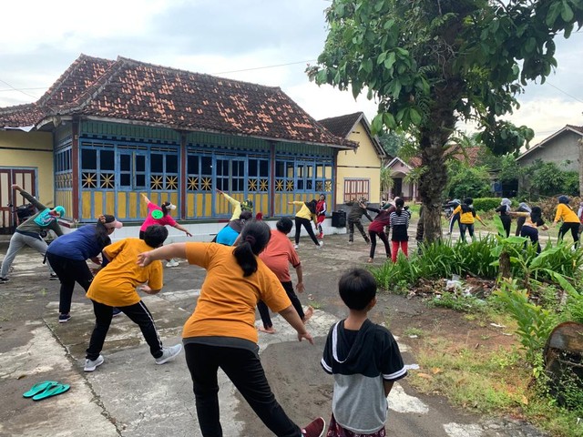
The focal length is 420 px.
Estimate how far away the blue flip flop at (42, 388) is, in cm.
355.3
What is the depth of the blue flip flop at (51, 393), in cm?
351.6
